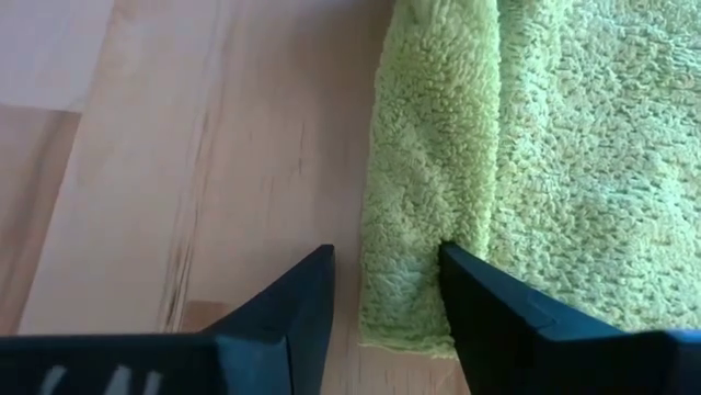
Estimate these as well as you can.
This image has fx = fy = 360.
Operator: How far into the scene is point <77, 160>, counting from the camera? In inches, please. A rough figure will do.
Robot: It's 4 in away.
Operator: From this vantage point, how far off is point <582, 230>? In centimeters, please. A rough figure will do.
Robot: The camera is 11 cm from point <582, 230>.
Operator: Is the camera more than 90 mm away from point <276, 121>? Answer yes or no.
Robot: Yes.
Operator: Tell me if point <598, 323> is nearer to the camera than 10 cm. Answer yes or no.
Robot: Yes.
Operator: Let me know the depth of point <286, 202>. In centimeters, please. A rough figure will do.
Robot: Roughly 11 cm from the viewpoint.
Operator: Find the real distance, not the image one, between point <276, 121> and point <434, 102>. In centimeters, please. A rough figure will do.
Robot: Roughly 5 cm.
